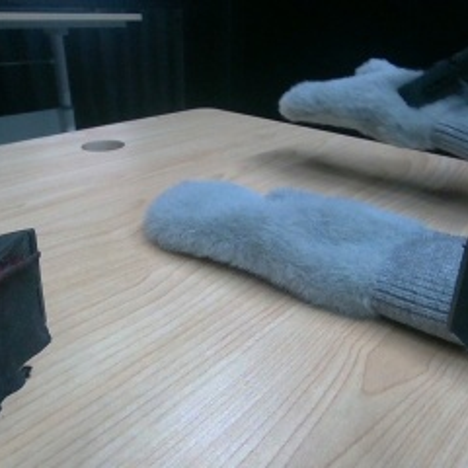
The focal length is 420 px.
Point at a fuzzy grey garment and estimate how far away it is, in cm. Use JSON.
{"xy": [346, 254], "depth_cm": 21.3}
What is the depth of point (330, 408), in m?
0.16
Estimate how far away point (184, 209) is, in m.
0.26
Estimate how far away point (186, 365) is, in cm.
18.1
